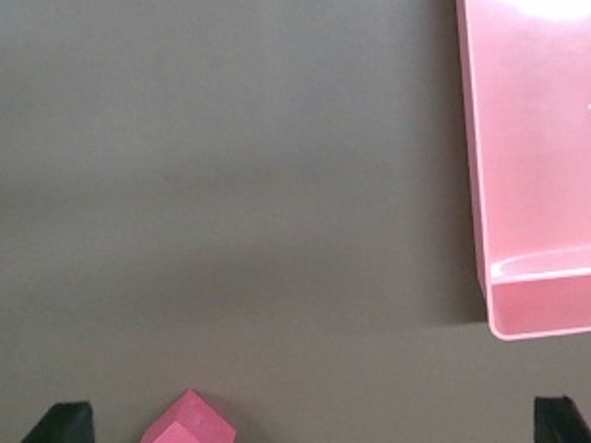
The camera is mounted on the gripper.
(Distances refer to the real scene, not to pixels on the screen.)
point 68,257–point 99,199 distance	60 millimetres.
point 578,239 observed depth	653 millimetres.
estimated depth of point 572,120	627 millimetres.
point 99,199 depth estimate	675 millimetres.
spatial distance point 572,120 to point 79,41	431 millimetres.
